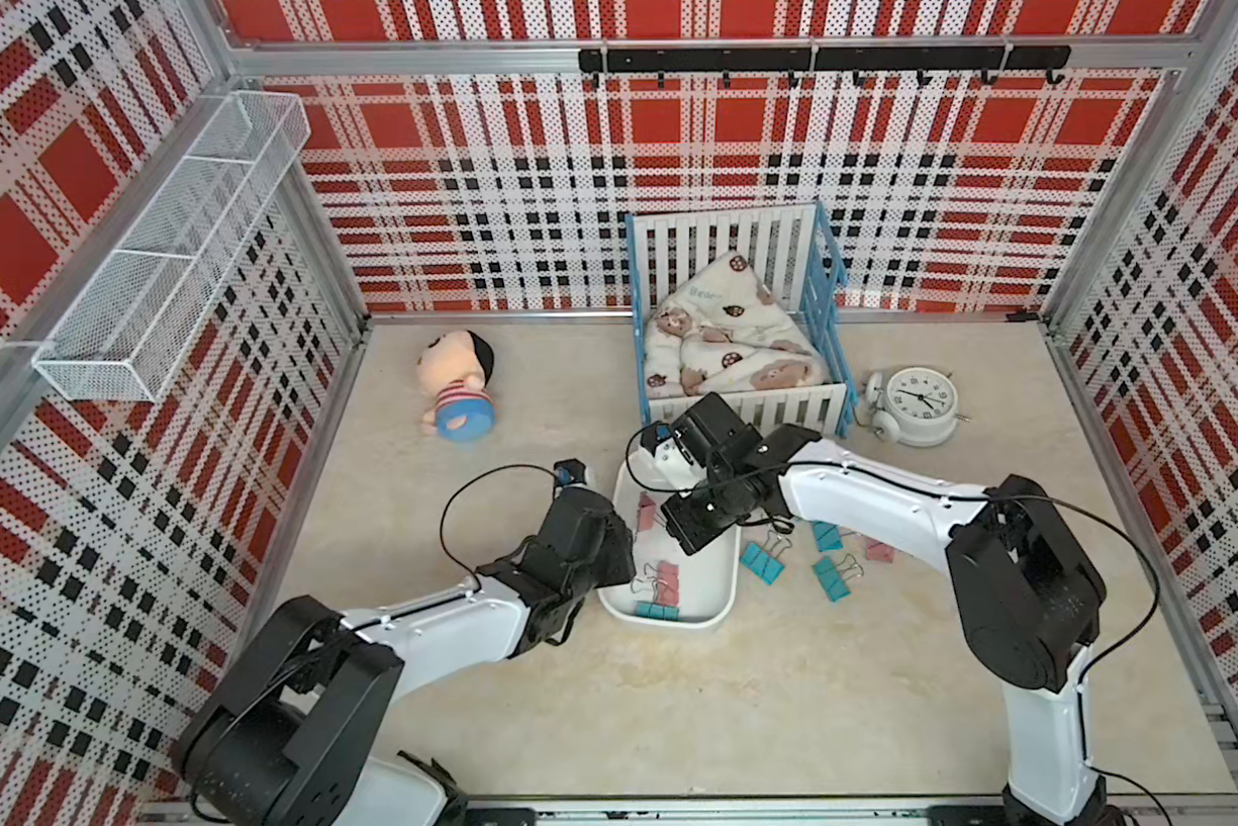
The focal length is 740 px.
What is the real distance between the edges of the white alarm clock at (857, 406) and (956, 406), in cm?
13.8
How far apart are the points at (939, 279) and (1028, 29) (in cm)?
41.5
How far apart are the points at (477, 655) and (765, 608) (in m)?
0.43
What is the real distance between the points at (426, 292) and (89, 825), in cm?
81.4
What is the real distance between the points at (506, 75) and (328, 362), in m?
0.56
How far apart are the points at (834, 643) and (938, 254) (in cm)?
66.0
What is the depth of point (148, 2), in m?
0.80
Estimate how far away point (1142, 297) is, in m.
1.06
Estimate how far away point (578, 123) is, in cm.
101.8
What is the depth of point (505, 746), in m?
0.82
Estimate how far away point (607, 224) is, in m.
1.16
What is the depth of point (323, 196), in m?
1.11
